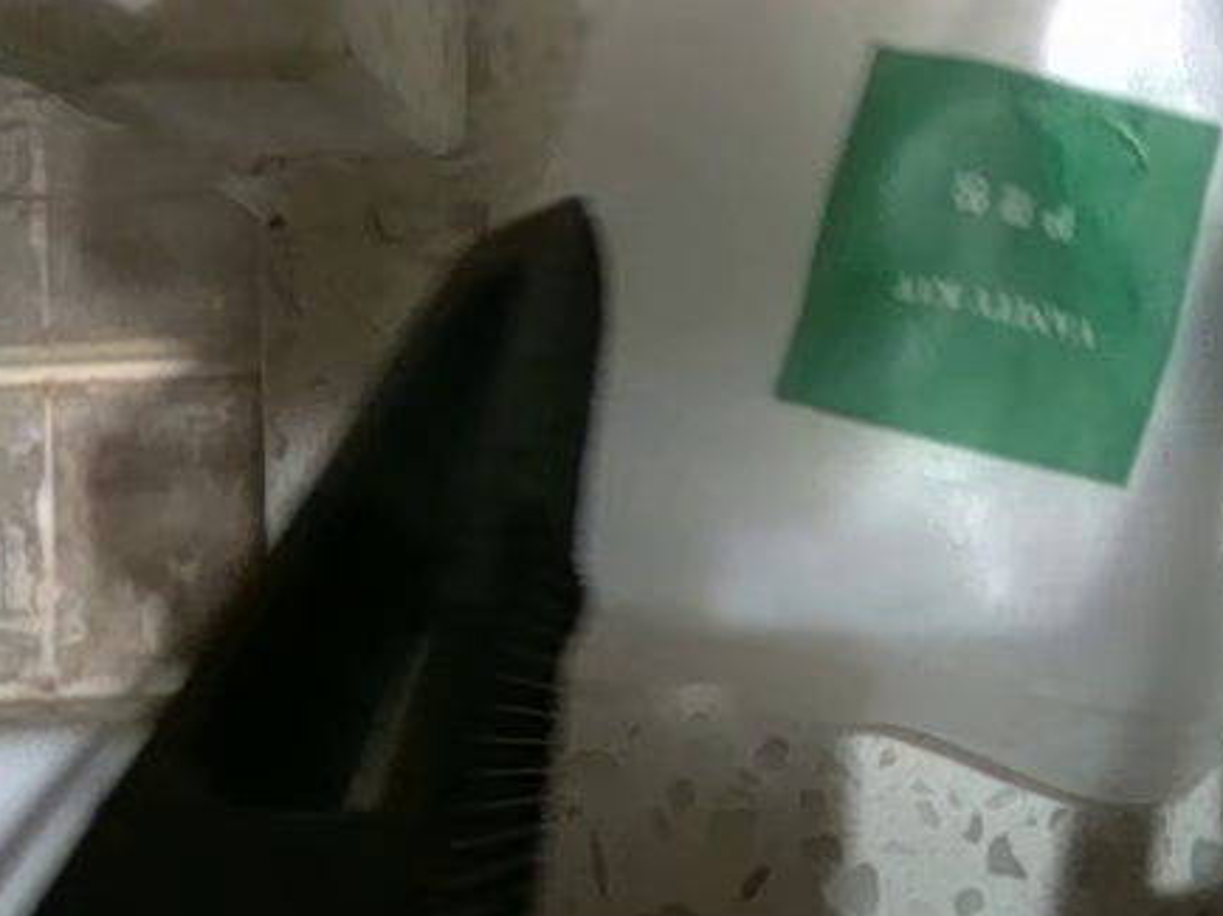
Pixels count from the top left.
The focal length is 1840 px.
[request] Would the white pouch be on the left or right hand side of a person facing the camera head-on?
[reply] left
[request] Gust hitting the white pouch on its outward-facing side: would it move right or left in the photo?
[reply] left
